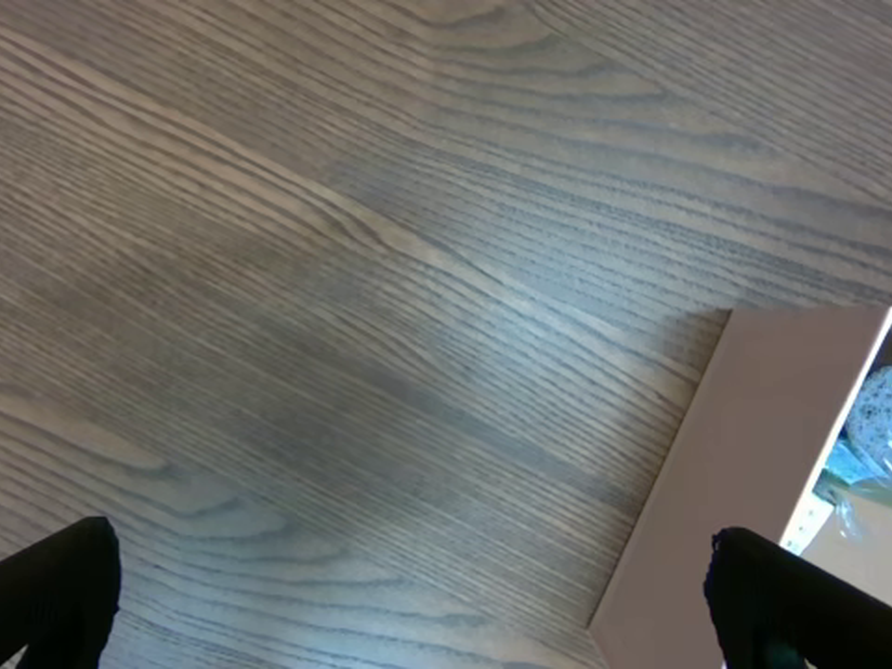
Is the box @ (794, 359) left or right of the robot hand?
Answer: Right
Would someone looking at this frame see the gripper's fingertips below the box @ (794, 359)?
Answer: Yes
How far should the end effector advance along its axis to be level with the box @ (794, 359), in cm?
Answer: 14.8 cm
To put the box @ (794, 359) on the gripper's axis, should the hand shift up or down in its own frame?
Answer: Down
